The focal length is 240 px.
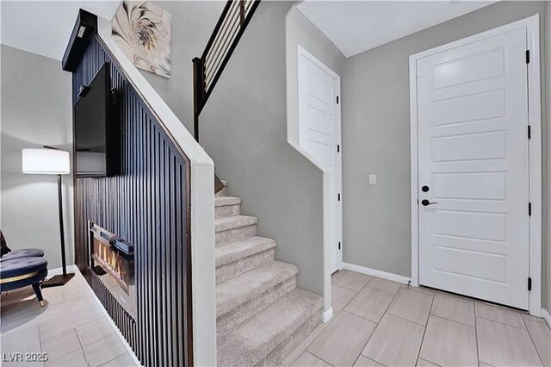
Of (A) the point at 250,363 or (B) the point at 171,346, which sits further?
(A) the point at 250,363

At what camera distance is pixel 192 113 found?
3424mm

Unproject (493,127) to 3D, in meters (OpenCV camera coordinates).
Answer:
(1.98, -0.50, 2.18)

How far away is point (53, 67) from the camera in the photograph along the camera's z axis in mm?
2895

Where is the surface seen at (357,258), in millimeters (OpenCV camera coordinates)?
(1032, 934, 3016)

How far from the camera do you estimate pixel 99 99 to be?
1697 mm

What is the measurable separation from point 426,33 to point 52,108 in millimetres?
4339

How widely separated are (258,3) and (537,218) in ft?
10.3

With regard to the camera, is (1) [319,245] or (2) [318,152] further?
(2) [318,152]

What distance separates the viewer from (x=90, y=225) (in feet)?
7.57

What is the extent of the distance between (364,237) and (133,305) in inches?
97.3

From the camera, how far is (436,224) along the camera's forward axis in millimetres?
2486

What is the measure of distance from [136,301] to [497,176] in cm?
302

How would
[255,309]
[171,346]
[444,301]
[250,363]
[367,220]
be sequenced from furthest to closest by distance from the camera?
[367,220] → [444,301] → [255,309] → [250,363] → [171,346]

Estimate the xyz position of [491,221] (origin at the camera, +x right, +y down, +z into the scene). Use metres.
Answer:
(1.98, 0.35, 2.21)

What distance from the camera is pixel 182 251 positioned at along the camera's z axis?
97cm

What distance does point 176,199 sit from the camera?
39.9 inches

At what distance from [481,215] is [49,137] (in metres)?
4.74

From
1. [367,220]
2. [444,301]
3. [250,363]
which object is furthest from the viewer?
[367,220]

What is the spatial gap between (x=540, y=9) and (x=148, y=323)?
3658 millimetres

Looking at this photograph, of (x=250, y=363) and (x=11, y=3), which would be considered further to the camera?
(x=11, y=3)

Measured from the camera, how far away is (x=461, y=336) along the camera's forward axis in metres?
1.76

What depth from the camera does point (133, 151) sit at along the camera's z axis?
142 centimetres
